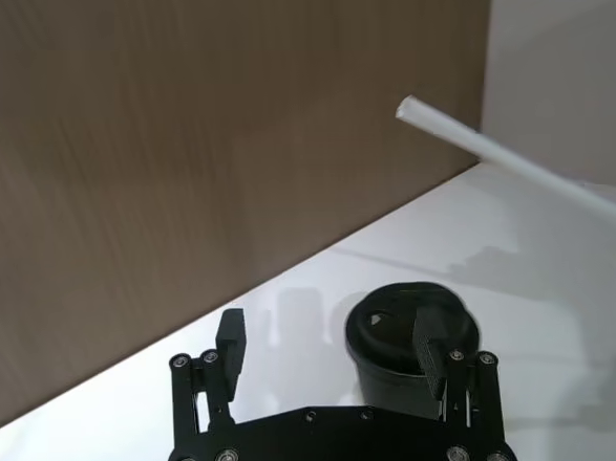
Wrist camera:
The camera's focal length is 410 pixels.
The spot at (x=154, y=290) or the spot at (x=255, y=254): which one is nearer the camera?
The spot at (x=154, y=290).
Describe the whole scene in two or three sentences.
A black two-fingered gripper reaches in from the bottom edge, with a dark, round, lidded container partly behind its right finger. The container stands on a pale surface next to a brown panel. A thin white tube extends in from the right side.
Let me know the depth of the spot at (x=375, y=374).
25.0 cm.
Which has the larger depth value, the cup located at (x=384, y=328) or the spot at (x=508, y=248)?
The spot at (x=508, y=248).
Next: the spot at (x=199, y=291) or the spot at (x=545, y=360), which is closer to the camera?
The spot at (x=545, y=360).
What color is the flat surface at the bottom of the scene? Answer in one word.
White
